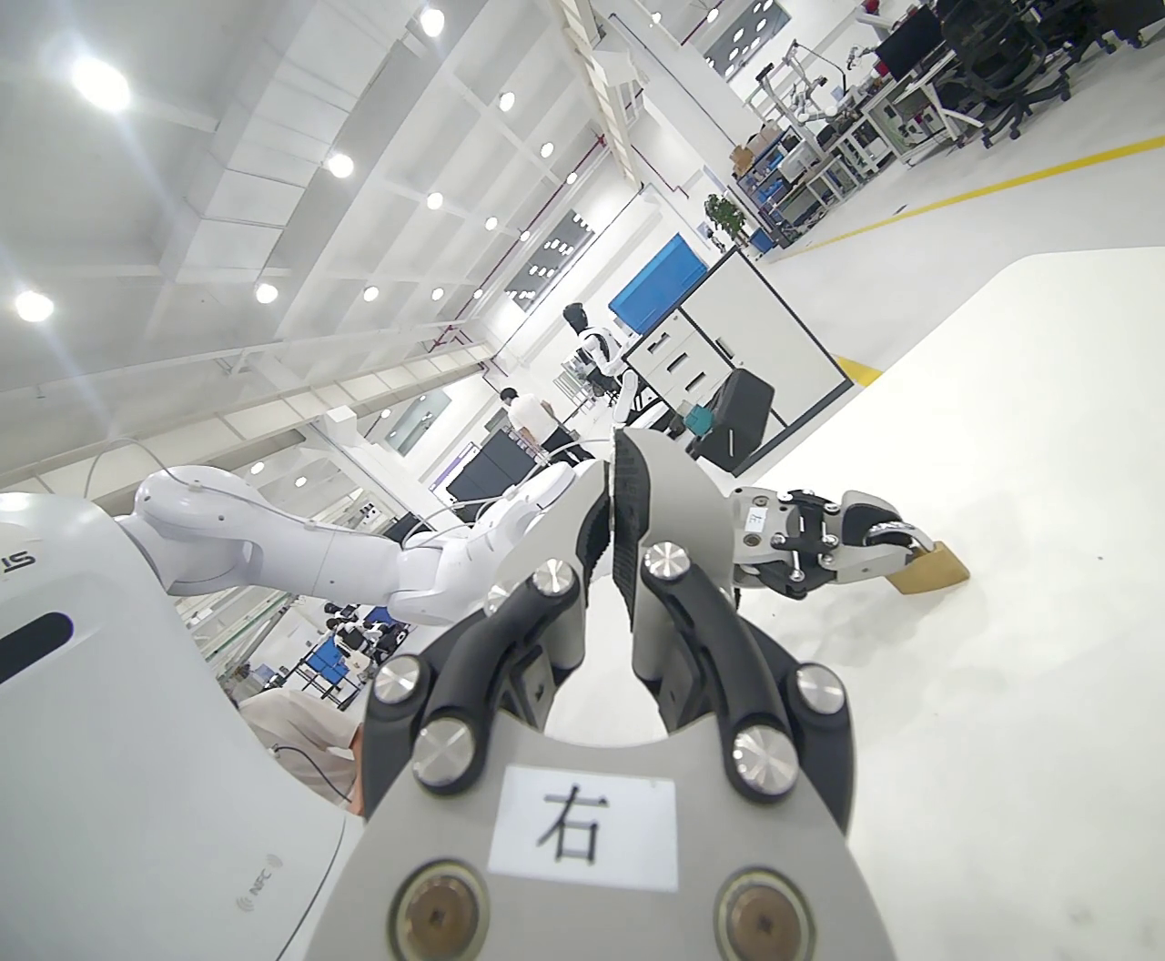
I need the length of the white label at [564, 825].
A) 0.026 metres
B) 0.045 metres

A

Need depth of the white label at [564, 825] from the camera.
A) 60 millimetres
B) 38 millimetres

A

